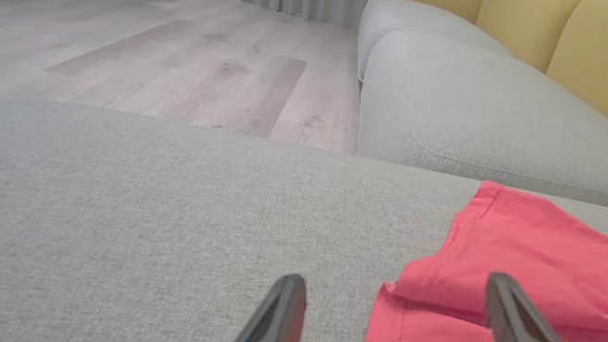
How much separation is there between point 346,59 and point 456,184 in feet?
7.395

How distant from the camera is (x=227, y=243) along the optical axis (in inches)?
10.89

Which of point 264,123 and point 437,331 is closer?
point 437,331

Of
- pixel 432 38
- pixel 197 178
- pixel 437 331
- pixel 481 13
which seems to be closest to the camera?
pixel 437 331

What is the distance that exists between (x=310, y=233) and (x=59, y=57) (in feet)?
5.673

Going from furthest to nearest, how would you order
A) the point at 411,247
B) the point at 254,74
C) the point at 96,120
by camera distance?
the point at 254,74 → the point at 96,120 → the point at 411,247

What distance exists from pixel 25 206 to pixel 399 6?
83.18 inches

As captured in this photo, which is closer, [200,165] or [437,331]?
[437,331]

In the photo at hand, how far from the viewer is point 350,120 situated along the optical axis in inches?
67.29

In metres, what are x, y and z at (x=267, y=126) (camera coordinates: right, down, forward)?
(-0.106, -0.132, 1.512)

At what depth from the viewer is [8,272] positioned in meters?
0.238

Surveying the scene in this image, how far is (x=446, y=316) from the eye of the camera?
0.686 feet

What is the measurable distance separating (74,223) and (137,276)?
2.42 inches

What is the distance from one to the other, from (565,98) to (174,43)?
1.707 m

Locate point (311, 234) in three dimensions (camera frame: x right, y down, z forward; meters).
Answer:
(0.005, 0.041, 0.294)

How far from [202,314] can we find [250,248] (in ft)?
0.194

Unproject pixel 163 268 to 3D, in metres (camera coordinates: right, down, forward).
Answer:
(-0.073, 0.052, 0.251)

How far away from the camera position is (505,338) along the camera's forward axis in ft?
0.275

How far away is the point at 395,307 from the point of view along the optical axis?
22.4 cm

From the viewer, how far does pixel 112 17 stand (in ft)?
7.985

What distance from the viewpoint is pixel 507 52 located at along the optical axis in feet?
5.633

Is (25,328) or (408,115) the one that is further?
(408,115)

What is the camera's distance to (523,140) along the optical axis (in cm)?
65.9
